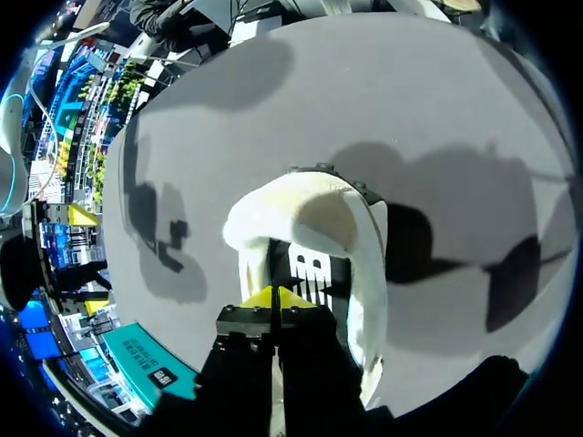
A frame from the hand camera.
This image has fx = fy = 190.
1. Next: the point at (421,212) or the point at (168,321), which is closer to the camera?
Looks like the point at (421,212).
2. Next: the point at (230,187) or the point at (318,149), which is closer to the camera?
Looks like the point at (318,149).
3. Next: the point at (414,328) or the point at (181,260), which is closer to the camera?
Looks like the point at (414,328).
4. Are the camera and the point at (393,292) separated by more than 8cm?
Yes
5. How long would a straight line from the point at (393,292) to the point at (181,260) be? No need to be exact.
About 28cm apart.
